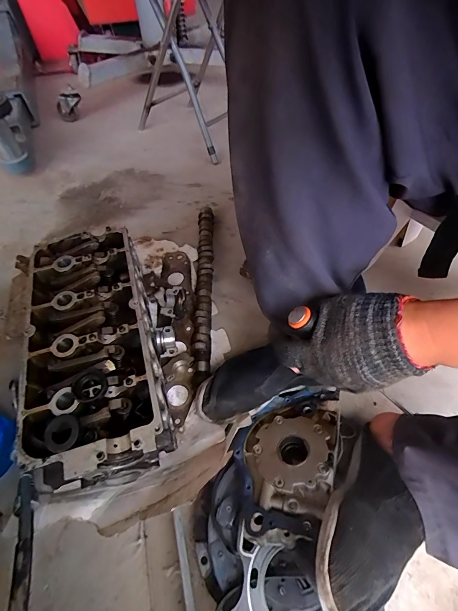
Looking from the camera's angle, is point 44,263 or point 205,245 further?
point 205,245

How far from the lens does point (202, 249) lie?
680mm

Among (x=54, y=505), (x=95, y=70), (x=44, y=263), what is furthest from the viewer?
(x=95, y=70)

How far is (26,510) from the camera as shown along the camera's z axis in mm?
376

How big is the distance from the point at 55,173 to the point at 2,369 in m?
0.629

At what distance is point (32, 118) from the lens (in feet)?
3.512

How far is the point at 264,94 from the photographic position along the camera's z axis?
201mm

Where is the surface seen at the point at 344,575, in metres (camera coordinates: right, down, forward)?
(0.104, 0.243, 0.285)

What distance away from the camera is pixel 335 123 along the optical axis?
206 mm

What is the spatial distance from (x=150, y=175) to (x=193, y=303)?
486mm

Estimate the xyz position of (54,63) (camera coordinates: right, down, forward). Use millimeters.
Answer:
(-747, -1032, 1355)

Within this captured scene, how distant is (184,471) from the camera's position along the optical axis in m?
0.431

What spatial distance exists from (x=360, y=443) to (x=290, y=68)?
1.469 feet

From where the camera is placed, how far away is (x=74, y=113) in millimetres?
1084

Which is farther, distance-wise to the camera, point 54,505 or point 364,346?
point 54,505

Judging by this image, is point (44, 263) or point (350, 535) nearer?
point (350, 535)

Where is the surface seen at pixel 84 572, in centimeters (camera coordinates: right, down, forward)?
(-18.1, 33.4, 39.6)

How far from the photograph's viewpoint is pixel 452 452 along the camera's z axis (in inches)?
13.41

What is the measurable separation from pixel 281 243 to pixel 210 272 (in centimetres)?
37.6

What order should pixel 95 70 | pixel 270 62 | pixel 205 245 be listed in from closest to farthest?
pixel 270 62
pixel 205 245
pixel 95 70

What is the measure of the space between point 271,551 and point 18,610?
10.00 inches

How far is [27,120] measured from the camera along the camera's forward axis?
1.006 m

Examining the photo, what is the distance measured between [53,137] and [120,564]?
1143 millimetres
